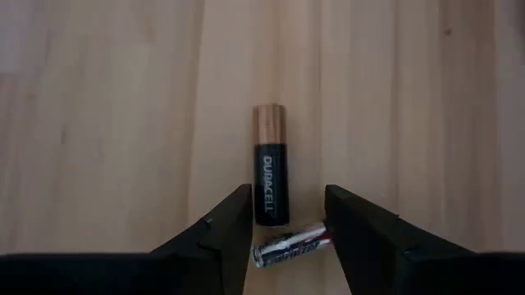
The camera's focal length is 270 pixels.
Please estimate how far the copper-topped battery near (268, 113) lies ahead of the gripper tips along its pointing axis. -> 10 millimeters
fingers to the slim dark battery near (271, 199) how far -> 12 millimeters
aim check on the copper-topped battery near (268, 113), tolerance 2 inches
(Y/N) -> Y
